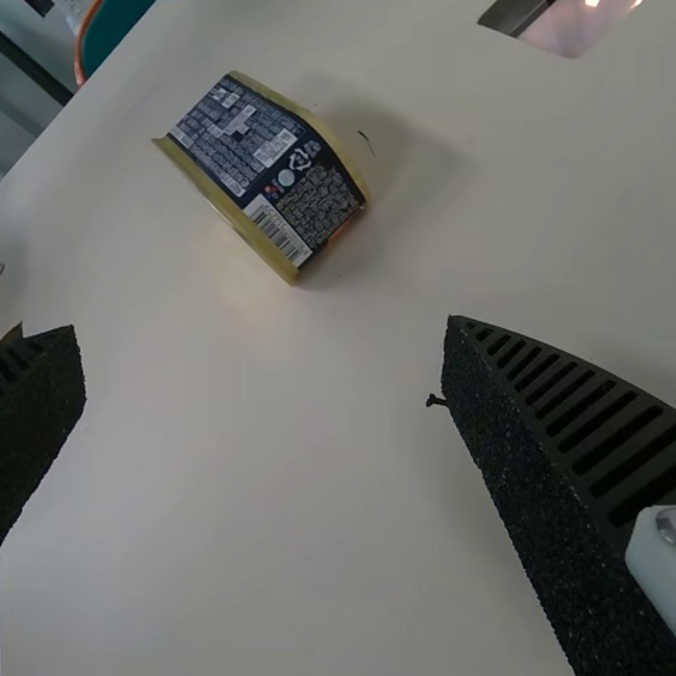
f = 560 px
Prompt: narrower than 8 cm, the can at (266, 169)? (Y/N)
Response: Y.

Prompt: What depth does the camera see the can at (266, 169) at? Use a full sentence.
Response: The distance from the camera to the can at (266, 169) comes out to 20.5 cm.

